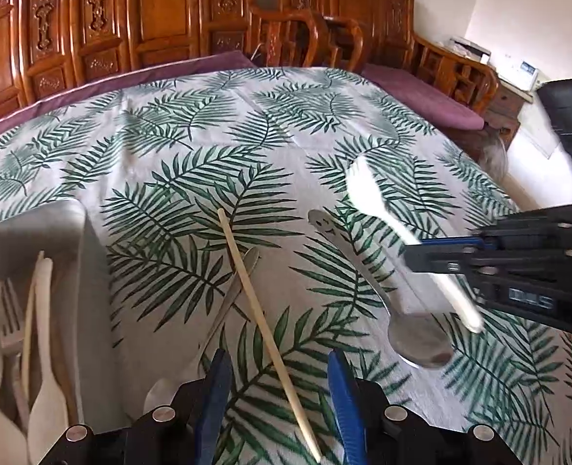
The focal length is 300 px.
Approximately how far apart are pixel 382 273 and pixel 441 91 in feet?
4.216

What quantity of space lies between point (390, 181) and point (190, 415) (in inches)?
11.80

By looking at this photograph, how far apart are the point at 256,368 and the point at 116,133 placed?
0.340 meters

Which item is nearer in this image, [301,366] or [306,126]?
[301,366]

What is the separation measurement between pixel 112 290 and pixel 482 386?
0.906 ft

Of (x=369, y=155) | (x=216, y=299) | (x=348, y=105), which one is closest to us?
(x=216, y=299)

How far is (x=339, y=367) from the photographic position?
10.3cm

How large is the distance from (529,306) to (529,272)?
0.068 feet

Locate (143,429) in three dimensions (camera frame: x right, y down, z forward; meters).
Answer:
(-0.040, 0.052, 0.063)

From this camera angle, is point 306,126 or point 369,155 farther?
point 306,126

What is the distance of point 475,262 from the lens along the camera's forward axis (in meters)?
0.132

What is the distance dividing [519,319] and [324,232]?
20.3cm

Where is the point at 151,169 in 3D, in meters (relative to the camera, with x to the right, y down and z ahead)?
(-0.134, -0.068, 0.280)

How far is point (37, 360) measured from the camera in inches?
5.22

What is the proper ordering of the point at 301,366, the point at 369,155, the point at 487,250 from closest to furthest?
the point at 487,250 → the point at 301,366 → the point at 369,155

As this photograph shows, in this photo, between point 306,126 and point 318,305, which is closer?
point 318,305

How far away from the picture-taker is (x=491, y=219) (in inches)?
12.02

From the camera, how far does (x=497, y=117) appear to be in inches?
45.96

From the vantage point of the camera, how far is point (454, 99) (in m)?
1.081

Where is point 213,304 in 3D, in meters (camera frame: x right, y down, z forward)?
(-0.047, 0.046, 0.186)

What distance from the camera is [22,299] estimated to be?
6.23 inches

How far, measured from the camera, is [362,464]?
0.061 m

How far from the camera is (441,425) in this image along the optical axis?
143 mm
